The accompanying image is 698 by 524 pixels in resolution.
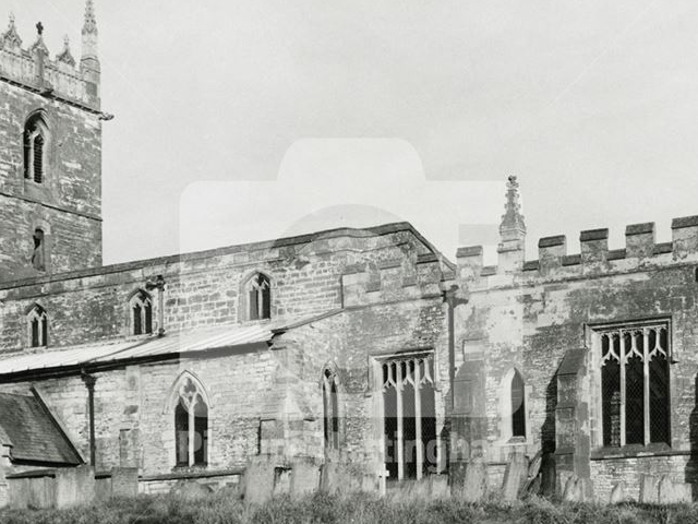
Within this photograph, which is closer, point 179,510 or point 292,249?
point 179,510

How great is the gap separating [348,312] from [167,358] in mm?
4858

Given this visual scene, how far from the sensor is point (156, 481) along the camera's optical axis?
33.6 meters

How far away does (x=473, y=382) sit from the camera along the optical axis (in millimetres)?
30952

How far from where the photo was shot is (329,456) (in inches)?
1283

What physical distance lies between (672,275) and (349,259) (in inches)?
361

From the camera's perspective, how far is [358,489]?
2382 centimetres

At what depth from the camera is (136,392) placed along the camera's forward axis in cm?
3482

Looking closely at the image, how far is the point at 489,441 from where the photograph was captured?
1214 inches

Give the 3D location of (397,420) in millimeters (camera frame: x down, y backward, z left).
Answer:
(3927, -32826, -1201)

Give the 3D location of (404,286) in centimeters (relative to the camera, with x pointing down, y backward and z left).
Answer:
(61, -3315, -137)

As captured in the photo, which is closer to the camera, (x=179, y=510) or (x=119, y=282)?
(x=179, y=510)

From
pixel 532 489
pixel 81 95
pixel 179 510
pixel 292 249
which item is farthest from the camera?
pixel 81 95

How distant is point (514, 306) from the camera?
3129 centimetres

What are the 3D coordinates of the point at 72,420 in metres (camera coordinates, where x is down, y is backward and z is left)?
(4.32, -36.14, 7.53)

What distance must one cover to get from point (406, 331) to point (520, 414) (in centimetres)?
368

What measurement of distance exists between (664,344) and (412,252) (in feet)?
27.0

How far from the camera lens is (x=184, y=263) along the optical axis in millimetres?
38870

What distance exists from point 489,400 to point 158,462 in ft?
29.1

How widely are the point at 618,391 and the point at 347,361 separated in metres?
7.07

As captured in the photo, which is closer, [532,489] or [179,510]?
[179,510]

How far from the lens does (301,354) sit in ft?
106

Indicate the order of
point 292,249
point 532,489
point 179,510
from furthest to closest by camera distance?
point 292,249, point 532,489, point 179,510
